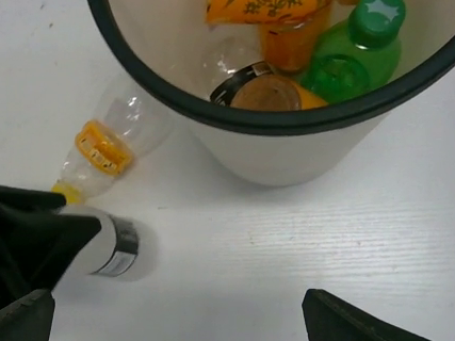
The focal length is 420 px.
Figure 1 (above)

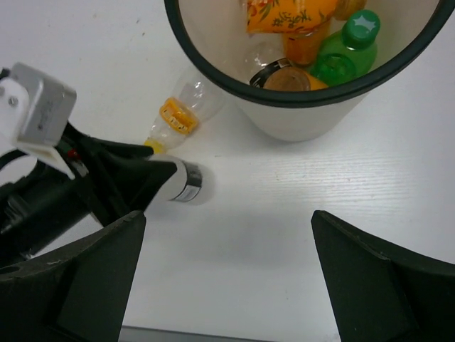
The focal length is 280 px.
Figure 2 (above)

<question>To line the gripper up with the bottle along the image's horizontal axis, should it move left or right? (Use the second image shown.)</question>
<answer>Right.</answer>
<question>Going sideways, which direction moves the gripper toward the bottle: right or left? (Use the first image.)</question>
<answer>Right.</answer>
